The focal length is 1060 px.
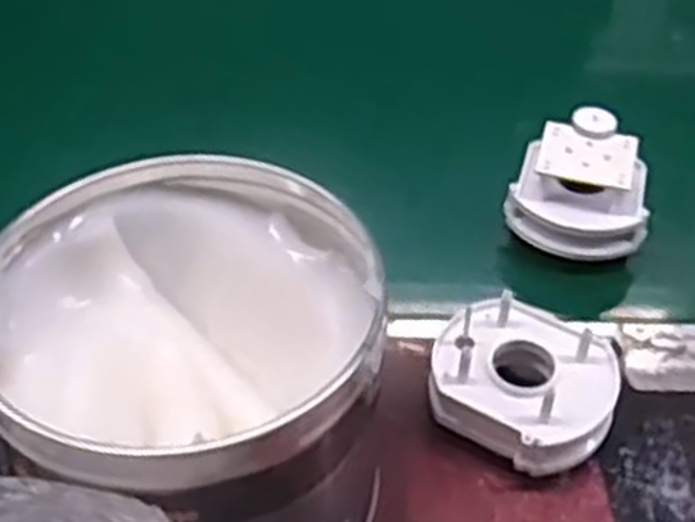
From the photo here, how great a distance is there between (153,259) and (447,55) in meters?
0.447

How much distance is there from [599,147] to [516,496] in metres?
0.176

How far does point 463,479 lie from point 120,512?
0.513 feet

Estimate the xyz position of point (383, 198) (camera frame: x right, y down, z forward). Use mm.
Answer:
(28, -49, 820)

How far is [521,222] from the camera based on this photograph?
492 millimetres

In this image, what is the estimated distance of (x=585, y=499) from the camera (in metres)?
0.398

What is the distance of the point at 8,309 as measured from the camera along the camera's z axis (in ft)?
1.162

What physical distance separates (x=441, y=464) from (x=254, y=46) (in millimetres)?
470

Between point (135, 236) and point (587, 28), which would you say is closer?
point (135, 236)

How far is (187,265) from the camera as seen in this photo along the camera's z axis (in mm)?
385

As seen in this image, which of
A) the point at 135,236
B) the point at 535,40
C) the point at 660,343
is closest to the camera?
the point at 135,236

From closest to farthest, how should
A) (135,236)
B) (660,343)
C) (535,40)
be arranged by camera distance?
(135,236) < (660,343) < (535,40)

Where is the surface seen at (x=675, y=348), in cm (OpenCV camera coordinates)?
(14.1, 3.7, 45.3)

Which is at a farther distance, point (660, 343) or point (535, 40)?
point (535, 40)

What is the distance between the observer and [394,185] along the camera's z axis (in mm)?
816

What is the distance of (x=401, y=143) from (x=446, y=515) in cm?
45.0

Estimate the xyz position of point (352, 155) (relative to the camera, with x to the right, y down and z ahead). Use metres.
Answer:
(0.004, -0.082, 0.819)

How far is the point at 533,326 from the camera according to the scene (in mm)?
420

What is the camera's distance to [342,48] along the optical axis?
2.562ft

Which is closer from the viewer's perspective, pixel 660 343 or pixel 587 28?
pixel 660 343

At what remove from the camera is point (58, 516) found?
0.278 metres

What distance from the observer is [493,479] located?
40.2cm

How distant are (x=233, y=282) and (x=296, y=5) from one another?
43.5 centimetres
